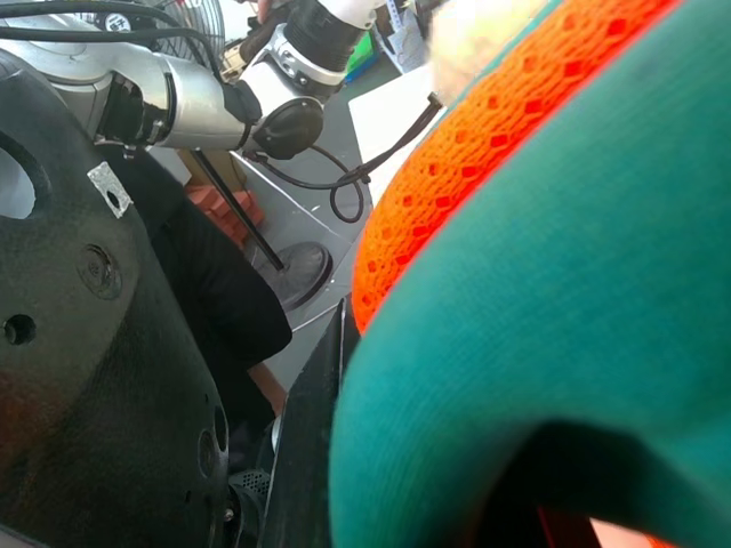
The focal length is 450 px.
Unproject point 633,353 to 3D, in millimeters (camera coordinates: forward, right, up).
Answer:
(49, 30, -9)

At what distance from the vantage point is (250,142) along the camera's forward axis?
36.9cm

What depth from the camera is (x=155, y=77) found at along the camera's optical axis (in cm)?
29.2

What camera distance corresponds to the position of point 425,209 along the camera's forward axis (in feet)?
0.207

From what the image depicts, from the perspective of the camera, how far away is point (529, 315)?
49 mm

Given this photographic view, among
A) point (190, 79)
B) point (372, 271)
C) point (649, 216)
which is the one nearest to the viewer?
point (649, 216)

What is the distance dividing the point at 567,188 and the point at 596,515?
48 mm

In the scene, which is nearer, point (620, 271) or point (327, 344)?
point (620, 271)

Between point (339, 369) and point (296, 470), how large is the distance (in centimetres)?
1.6

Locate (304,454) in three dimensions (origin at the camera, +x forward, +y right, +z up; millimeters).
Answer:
(62, -8, -25)

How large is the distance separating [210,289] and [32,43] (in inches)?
22.43

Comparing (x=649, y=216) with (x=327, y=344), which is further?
(x=327, y=344)

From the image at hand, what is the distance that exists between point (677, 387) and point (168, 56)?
1.134 feet

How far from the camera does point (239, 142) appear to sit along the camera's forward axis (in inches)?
14.16

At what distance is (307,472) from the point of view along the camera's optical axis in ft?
0.197

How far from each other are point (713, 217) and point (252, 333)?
0.854 meters

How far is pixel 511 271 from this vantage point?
0.162 feet

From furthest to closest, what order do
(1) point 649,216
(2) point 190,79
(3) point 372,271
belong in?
(2) point 190,79 > (3) point 372,271 > (1) point 649,216

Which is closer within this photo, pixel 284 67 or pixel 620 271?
pixel 620 271

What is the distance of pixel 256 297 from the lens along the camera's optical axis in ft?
2.778

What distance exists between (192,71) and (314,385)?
31.5cm

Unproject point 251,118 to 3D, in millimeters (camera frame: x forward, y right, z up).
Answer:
(357, -86, 123)

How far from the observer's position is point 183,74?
12.17 inches
